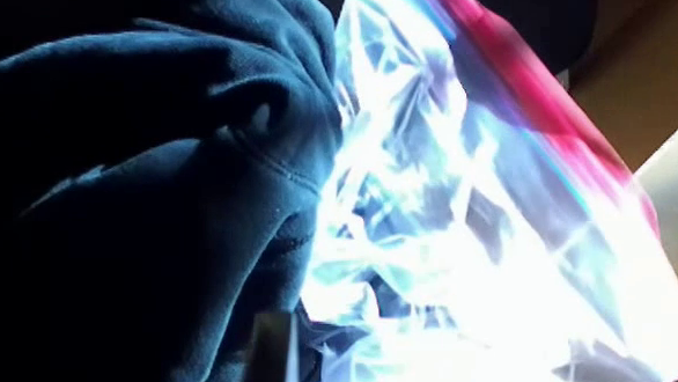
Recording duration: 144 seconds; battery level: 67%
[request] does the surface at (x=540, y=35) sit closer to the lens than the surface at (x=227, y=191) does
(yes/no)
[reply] no
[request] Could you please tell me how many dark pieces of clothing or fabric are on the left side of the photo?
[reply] Just one
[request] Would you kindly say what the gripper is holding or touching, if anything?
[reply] It isn't clear that the gripper is holding or touching anything, as the bottom of the photo is too dark and glary to tell.
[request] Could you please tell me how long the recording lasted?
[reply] The recording lasted 144 seconds.
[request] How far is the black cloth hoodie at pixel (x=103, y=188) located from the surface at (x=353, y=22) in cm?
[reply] About 17.0 centimeters apart.
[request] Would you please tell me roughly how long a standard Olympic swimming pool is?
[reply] A standard Olympic swimming pool is 50 metres long.
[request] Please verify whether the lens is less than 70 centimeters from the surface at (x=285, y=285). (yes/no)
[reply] yes
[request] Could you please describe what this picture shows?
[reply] It shows dark, folded fabric on the left beside a shiny, crinkled, see-through plastic-like material under very bright light, with a pinkish-red strip along its edge.
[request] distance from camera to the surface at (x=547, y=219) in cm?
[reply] About 42.7 centimeters from the camera.
